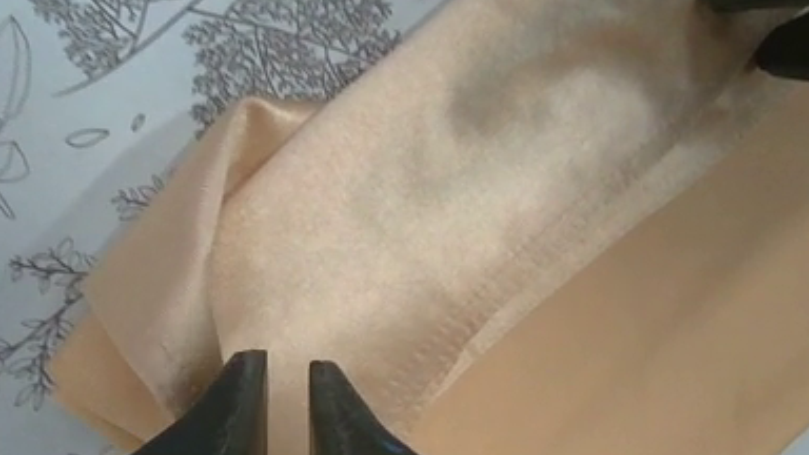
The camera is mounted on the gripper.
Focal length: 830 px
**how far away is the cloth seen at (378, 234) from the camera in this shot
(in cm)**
about 18.8 cm

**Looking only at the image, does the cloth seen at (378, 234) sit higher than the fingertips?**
yes

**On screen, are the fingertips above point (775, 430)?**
yes

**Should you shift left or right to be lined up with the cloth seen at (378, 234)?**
right

